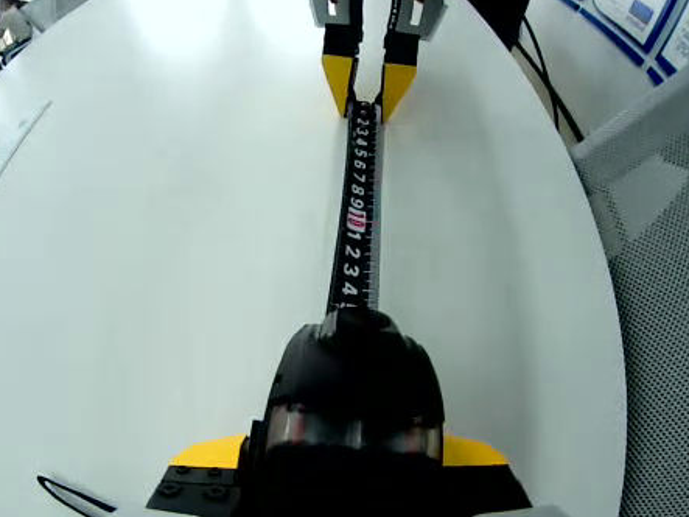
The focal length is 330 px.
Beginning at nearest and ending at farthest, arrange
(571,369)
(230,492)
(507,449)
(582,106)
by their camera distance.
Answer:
(230,492), (507,449), (571,369), (582,106)

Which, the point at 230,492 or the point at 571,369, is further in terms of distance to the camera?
the point at 571,369

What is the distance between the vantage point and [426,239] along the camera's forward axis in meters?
0.18

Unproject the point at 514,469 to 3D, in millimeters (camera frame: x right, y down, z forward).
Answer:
(85, 104, 123)

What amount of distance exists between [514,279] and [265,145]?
0.580 feet

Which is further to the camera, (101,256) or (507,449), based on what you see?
(101,256)

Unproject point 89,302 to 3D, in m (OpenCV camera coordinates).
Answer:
(-0.147, 0.021, 0.145)

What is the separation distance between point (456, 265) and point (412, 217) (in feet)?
0.12

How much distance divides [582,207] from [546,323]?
0.390 ft

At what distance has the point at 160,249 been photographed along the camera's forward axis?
0.16 metres

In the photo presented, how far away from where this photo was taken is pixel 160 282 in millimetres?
155

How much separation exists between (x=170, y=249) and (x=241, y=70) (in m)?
0.19

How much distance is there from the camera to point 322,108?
0.749 feet

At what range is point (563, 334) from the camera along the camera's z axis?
160 millimetres

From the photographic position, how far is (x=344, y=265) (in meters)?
0.16

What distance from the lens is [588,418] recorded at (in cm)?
13.6

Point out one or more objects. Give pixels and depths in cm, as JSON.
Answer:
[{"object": "black blade", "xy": [356, 214], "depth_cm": 17.4}, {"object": "black tape measure case", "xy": [344, 416], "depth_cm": 6.0}]

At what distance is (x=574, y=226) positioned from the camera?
0.20 metres
